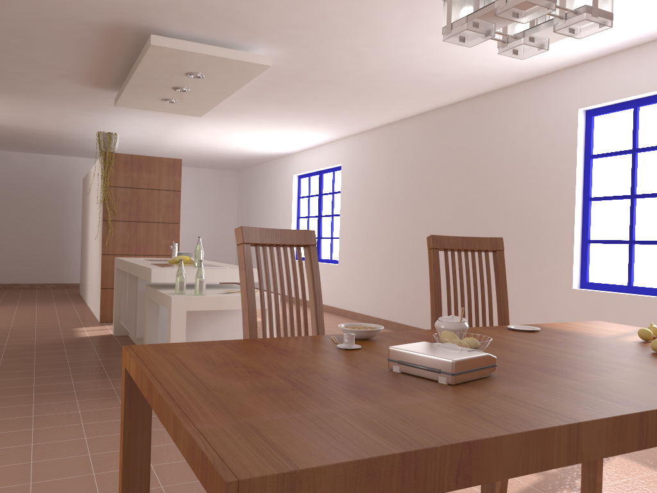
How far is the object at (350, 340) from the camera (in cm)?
151.3
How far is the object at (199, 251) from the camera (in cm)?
437.6
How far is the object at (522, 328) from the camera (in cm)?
195.6
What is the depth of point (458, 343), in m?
1.460
